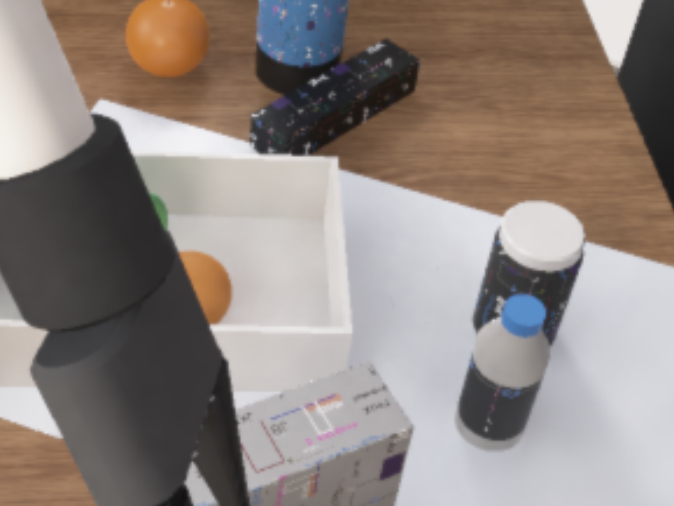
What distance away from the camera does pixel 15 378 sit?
971mm

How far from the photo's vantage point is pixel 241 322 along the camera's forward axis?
104.3 centimetres

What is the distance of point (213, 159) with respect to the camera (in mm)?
1076

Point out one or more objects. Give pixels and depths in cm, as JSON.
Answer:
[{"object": "box", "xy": [334, 101], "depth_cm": 119.4}, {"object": "jar", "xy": [532, 262], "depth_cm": 96.7}]

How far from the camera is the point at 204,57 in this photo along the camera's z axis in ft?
4.100

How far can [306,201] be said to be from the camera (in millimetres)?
1119

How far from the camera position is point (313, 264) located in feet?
3.600

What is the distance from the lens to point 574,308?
109.6cm

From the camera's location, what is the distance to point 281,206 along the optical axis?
3.680 feet
